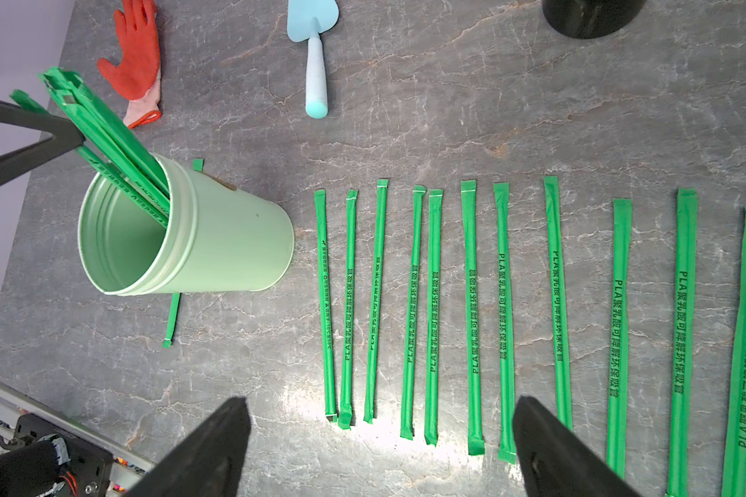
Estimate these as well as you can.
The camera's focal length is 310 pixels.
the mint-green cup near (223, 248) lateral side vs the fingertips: Left.
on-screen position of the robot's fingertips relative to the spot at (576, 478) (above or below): Above.
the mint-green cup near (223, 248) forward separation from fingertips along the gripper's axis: 185 mm.
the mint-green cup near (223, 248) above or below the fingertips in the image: Above.
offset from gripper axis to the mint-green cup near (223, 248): 142 mm left, 43 mm down.
